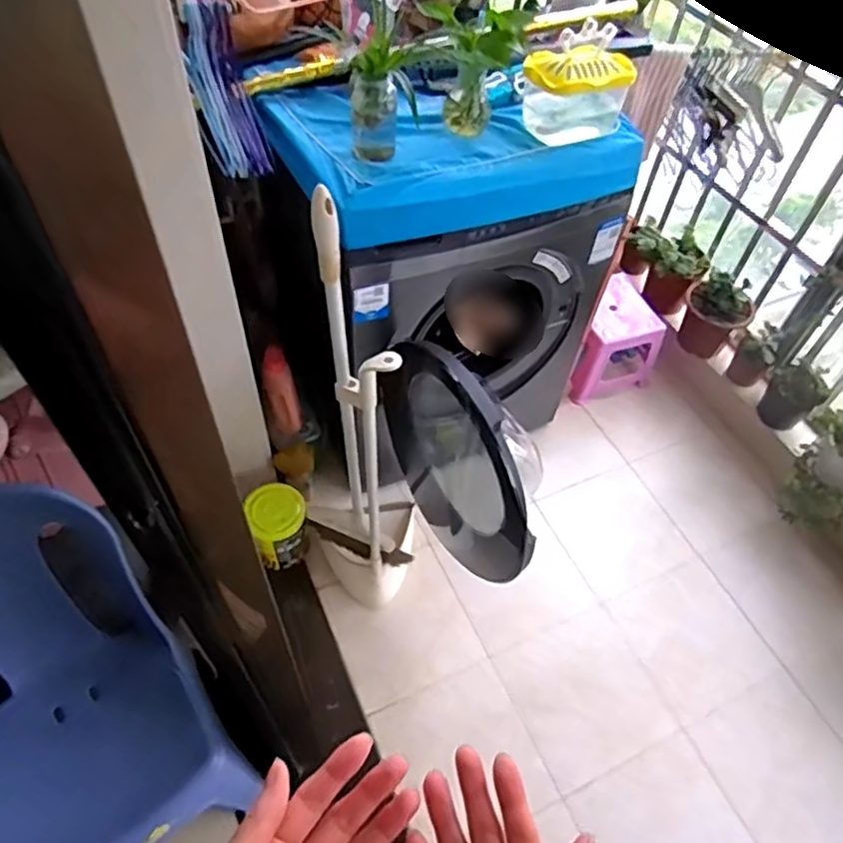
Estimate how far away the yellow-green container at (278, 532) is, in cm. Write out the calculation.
Endpoints: (274, 482), (274, 570)
True size ≈ 19.9 cm
Apparent size = 570 − 482 = 88 px
Focal length ≈ 650 px
Depth = focal length × true size / apparent size = 650 × 19.9 / 88 = 147.0 cm
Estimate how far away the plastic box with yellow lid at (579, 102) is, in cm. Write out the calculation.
Endpoints: (524, 79), (636, 79)
True size ≈ 19.5 cm
Apparent size = 636 − 524 = 112 px
Depth = focal length × true size / apparent size = 650 × 19.5 / 112 = 113.2 cm
